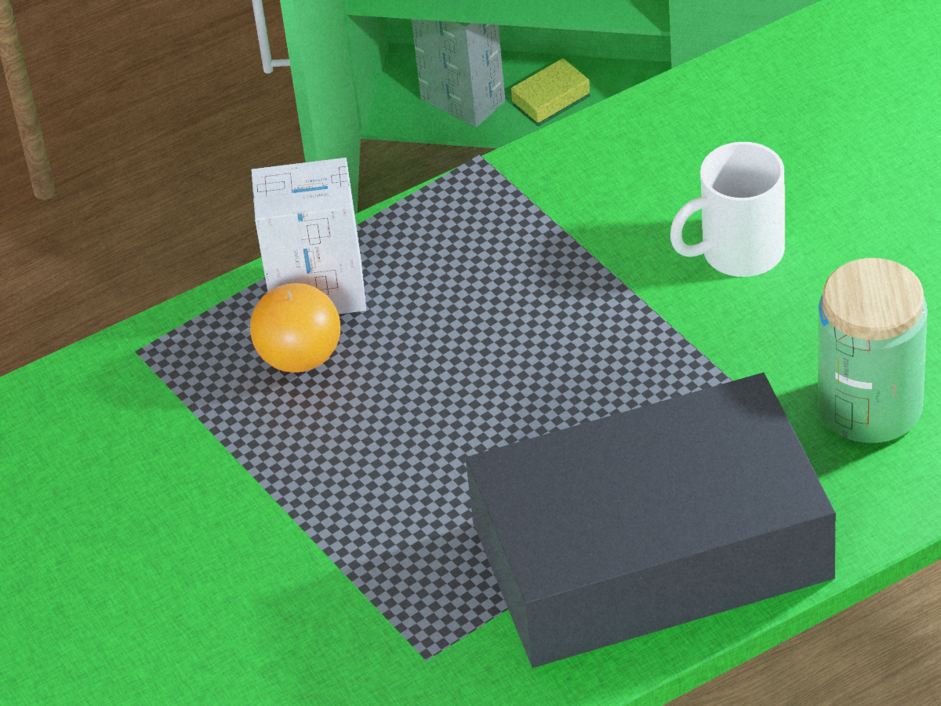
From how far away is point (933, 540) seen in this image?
8.697 ft

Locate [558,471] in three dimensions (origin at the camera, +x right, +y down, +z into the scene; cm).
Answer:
(7.1, 9.6, 261.7)

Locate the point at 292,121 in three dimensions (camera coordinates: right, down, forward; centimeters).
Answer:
(-23.8, -30.9, 433.9)

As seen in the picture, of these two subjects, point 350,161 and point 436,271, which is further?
point 350,161

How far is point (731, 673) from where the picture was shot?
12.049 feet

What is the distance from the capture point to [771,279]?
2860 mm

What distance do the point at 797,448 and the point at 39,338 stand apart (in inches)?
66.82

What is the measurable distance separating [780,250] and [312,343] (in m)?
0.425

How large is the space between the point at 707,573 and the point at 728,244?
1.247 feet

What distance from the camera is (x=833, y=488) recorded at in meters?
2.695

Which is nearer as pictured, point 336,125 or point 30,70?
point 336,125

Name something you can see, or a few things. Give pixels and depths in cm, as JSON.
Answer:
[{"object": "mug", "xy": [738, 210], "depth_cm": 280.4}]

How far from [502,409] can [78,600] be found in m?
0.397

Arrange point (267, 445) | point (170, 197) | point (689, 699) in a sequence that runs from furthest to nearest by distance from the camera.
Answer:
point (170, 197)
point (689, 699)
point (267, 445)

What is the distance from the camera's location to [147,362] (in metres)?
2.849

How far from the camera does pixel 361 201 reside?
4.226m

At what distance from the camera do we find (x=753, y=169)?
2861mm

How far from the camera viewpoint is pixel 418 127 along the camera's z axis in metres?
4.302
